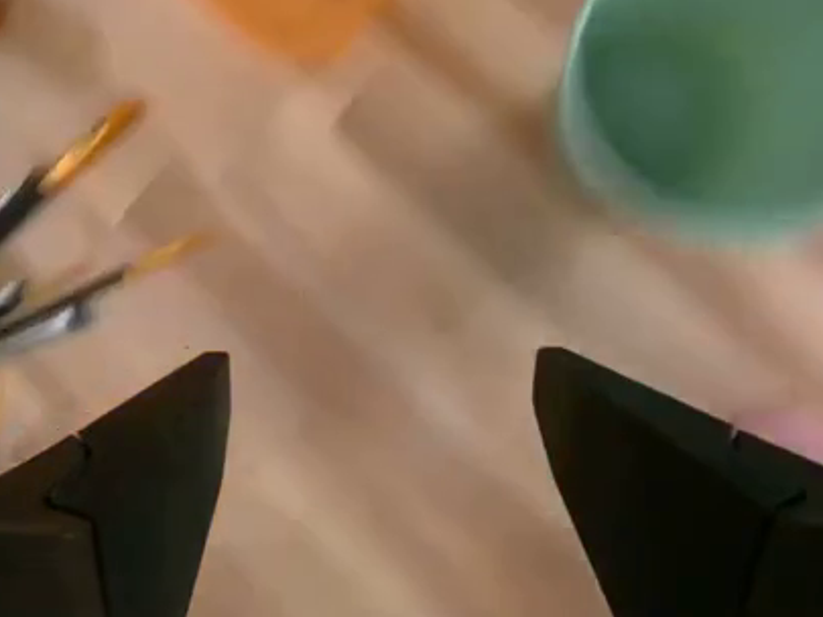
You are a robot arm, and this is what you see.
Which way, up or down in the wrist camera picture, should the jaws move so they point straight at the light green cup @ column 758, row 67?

Up.

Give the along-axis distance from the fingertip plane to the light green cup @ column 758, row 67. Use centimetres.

12.3 centimeters.

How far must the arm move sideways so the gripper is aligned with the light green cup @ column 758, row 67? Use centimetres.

12.6 centimeters to the right.

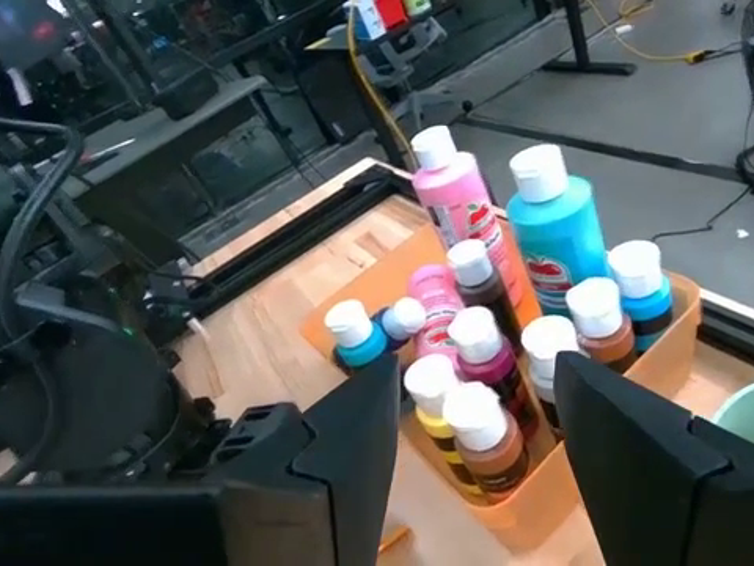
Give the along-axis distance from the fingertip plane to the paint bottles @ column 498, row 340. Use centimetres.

16.8 centimeters.

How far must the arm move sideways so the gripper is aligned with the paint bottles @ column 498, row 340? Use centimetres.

2.5 centimeters to the right.

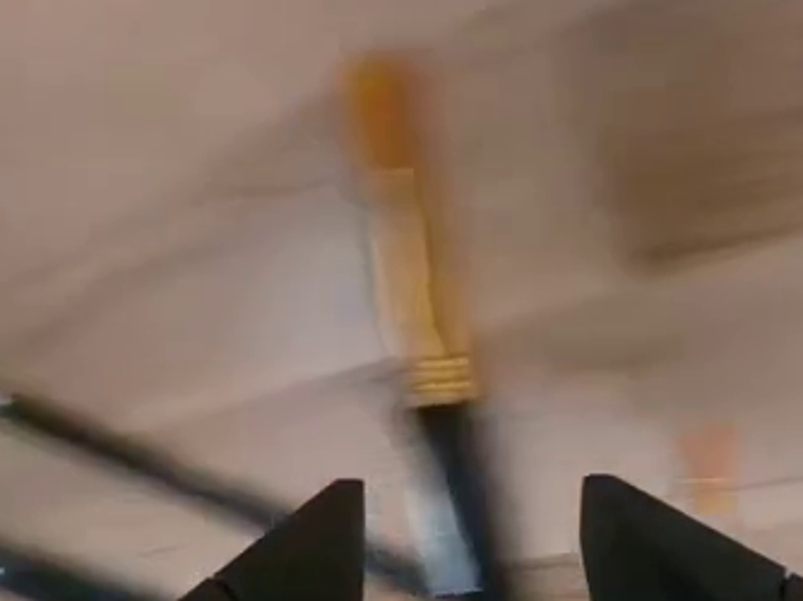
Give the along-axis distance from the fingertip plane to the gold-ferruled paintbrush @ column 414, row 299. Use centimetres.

2.8 centimeters.

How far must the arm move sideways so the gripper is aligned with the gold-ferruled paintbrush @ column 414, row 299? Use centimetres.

1.0 centimeters to the left.

